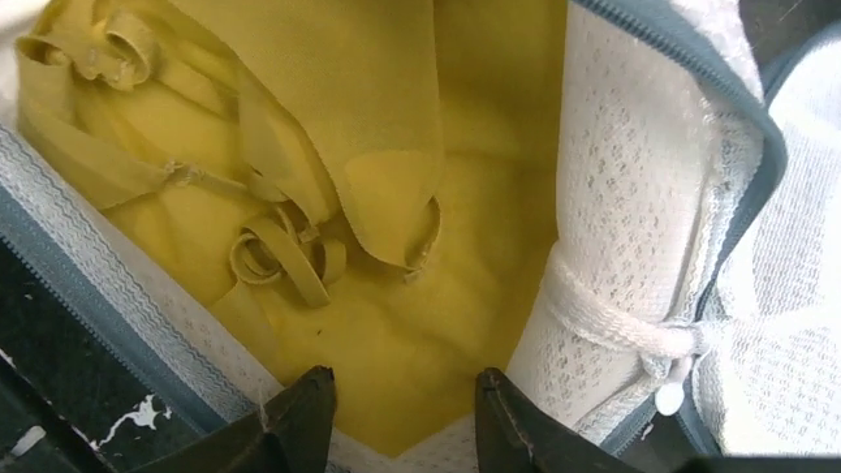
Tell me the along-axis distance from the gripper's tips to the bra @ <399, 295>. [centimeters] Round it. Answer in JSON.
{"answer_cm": 2}

